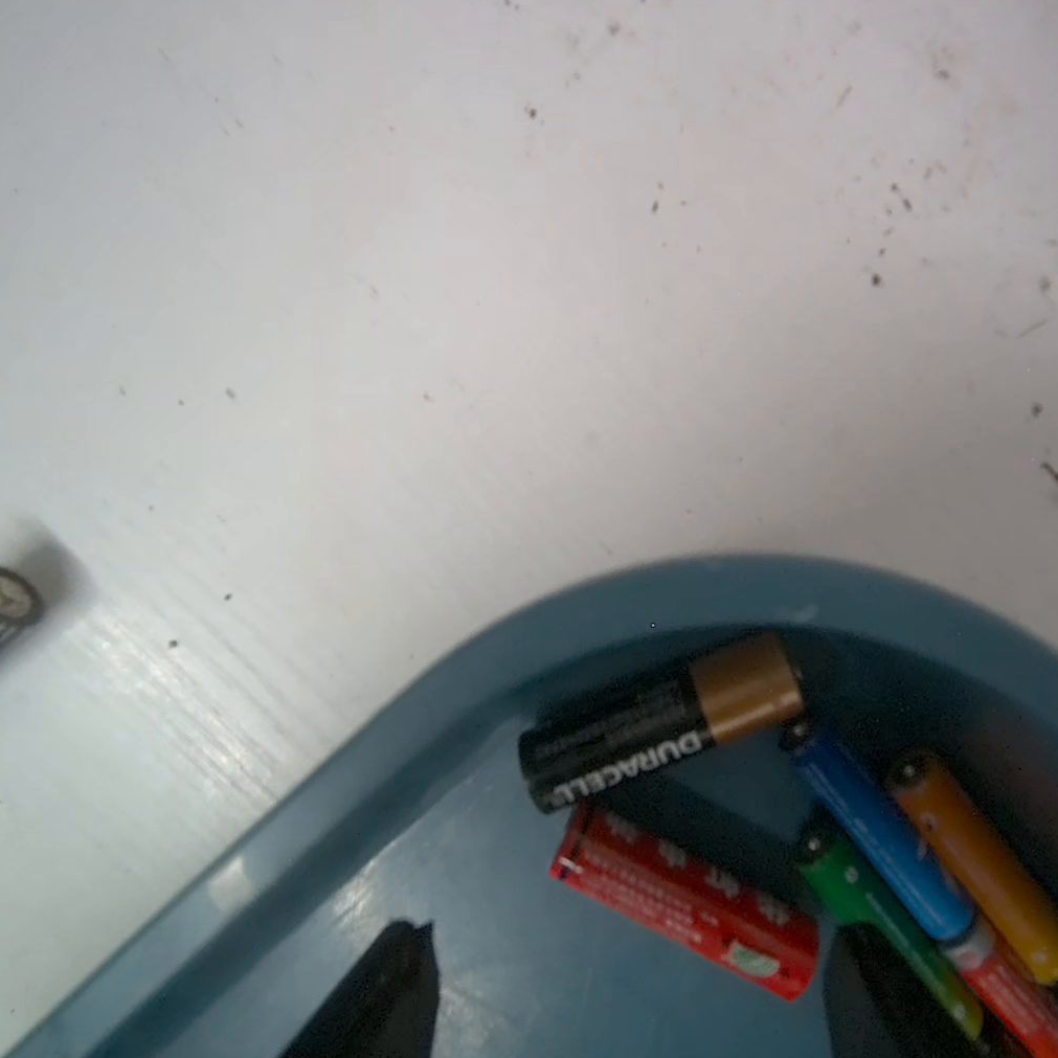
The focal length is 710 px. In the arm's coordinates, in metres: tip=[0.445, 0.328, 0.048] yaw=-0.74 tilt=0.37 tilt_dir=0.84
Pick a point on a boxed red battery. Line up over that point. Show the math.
Boxed red battery: at (683, 906)
Spot straight below the gripper: (616, 866)
Gap right in the image ≈ 0.012 m
Gap up in the image ≈ -0.007 m
Image right, in the arm's axes = (cos(yaw), sin(yaw)) = (cos(-0.74), sin(-0.74)) = (0.738, -0.674)
Image up, in the arm's axes = (-sin(yaw), cos(yaw)) = (0.674, 0.738)
Move = gap right × image right + gap up × image up = 0.012 × (0.738, -0.674) + (-0.007) × (0.674, 0.738) = (0.004, -0.013) m
Target = tip + move = (0.445, 0.328) + (0.004, -0.013) = (0.449, 0.315) m
Length of the move = √(0.004² + (-0.013)²) = 0.014 m
Lined up already (within 0.02 m)? 0.014 < 0.02, so yes
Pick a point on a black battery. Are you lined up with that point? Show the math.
Black battery: at (658, 724)
Spot straight below the gripper: (616, 866)
Gap right in the image ≈ 0.007 m
Gap up in the image ≈ 0.023 m
Image right, in the arm's axes = (cos(yaw), sin(yaw)) = (cos(-0.74), sin(-0.74)) = (0.738, -0.674)
Image up, in the arm's axes = (-sin(yaw), cos(yaw)) = (0.674, 0.738)
Move = gap right × image right + gap up × image up = 0.007 × (0.738, -0.674) + 0.023 × (0.674, 0.738) = (0.021, 0.012) m
Target = tip + move = (0.445, 0.328) + (0.021, 0.012) = (0.466, 0.340) m
Length of the move = √(0.021² + 0.012²) = 0.024 m
Lined up (within 0.02 m)? 0.024 ≥ 0.02, so no
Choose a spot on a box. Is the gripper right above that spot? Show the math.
Box: at (302, 807)
Spot straight below the gripper: (616, 866)
Gap right in the image ≈ -0.029 m
Gap up in the image ≈ 0.032 m
Image right, in the arm's axes = (cos(yaw), sin(yaw)) = (cos(-0.74), sin(-0.74)) = (0.738, -0.674)
Image up, in the arm's axes = (-sin(yaw), cos(yaw)) = (0.674, 0.738)
Move = gap right × image right + gap up × image up = -0.029 × (0.738, -0.674) + 0.032 × (0.674, 0.738) = (0.000, 0.043) m
Target = tip + move = (0.445, 0.328) + (0.000, 0.043) = (0.445, 0.371) m
Length of the move = √(0.000² + 0.043²) = 0.043 m
Lined up (within 0.02 m)? 0.043 ≥ 0.02, so no
